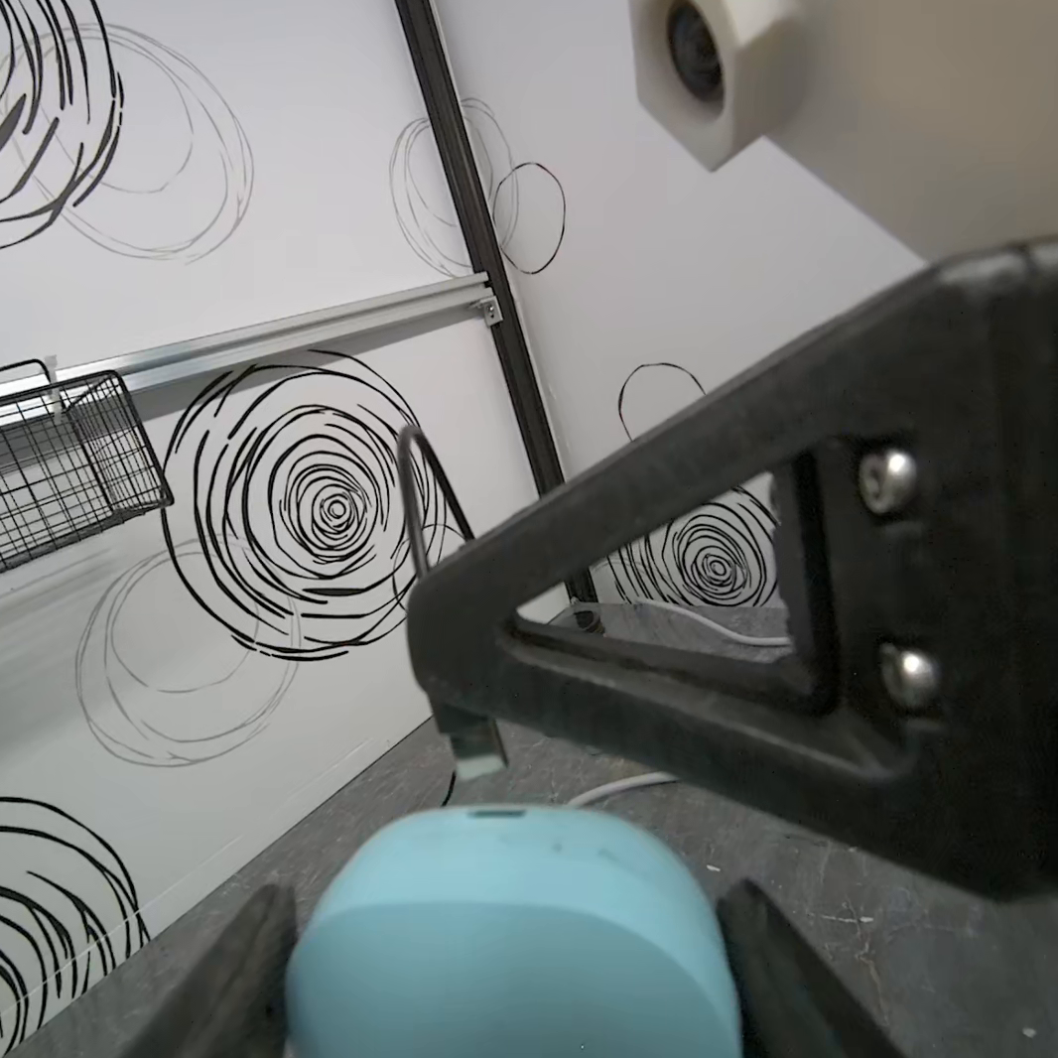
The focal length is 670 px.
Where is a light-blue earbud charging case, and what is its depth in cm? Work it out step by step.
Location: (511, 954)
Edge pixels: (292, 958), (726, 958)
Size in pixels = 726 - 292 = 434 px
Actual size: about 4.9 cm
Distance from the camera = focal length * actual size / size in pixels = 670 * 4.9 / 434 = 7.6 cm
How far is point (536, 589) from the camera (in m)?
0.088
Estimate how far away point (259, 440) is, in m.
0.680
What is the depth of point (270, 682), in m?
0.671
